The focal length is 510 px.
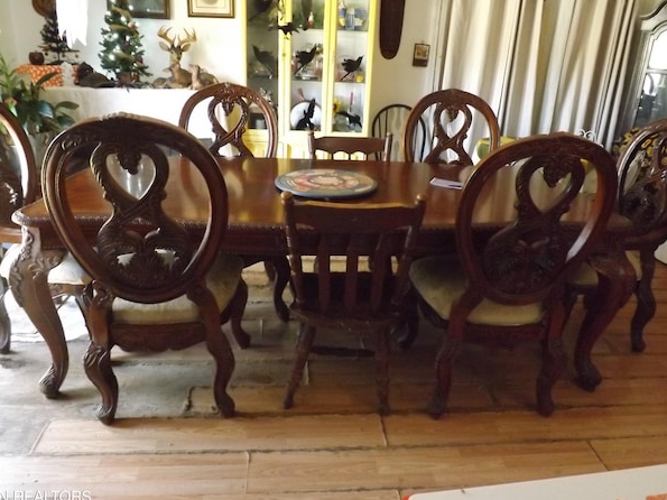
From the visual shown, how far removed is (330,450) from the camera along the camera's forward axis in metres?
1.65

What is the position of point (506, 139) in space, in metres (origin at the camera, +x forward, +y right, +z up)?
(3.98, 1.35, 0.87)

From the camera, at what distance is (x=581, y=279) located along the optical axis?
189 centimetres

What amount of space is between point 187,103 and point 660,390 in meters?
2.37

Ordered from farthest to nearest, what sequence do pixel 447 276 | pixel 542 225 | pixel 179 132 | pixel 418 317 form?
pixel 418 317, pixel 447 276, pixel 542 225, pixel 179 132

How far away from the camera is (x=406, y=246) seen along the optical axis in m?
1.50

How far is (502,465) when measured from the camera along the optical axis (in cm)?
162

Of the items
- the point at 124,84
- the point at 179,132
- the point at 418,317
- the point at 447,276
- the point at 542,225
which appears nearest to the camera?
the point at 179,132

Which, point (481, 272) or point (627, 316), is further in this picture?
point (627, 316)

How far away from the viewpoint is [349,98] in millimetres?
3860

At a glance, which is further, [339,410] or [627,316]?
[627,316]

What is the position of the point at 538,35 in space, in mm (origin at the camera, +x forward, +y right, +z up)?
(3887, 1573, 1645)

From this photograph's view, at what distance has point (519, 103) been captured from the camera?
4.13 meters

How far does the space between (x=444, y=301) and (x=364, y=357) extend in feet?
1.31

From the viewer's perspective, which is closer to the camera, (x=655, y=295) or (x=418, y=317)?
(x=418, y=317)

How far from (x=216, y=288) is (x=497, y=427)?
1.10 m

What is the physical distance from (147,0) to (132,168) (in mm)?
2974

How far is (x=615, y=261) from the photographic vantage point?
1751mm

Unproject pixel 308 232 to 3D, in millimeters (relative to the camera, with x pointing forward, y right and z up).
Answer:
(1567, -76, 54)

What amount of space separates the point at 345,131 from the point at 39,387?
2.75m

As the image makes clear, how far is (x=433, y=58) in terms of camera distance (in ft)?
13.2

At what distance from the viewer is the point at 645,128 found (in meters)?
2.10

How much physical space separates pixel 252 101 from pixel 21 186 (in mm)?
1073
